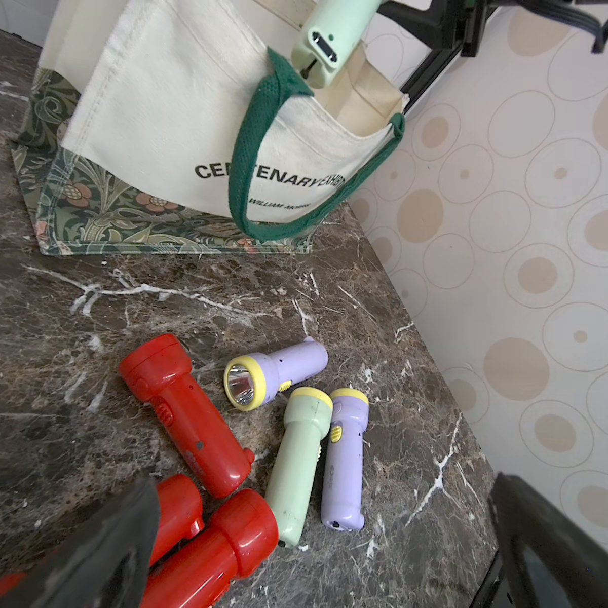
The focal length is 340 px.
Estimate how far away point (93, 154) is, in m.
0.244
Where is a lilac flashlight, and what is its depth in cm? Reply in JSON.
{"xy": [350, 404], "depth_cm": 35.9}
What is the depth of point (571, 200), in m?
0.550
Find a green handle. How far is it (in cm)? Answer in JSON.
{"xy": [279, 85], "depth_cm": 19.7}
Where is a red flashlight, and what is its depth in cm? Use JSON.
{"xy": [157, 368], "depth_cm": 24.6}
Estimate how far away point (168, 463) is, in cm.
25.6
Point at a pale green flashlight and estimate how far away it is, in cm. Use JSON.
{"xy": [309, 404], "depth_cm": 32.2}
